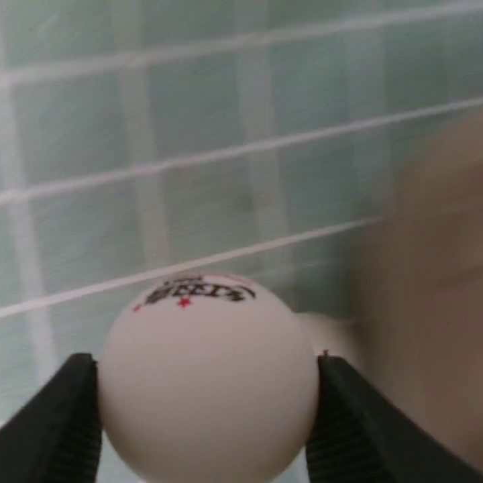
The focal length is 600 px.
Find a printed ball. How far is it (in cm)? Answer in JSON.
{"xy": [208, 363], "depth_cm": 10.4}
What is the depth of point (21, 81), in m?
0.206
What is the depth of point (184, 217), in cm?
22.3
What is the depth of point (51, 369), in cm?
21.6
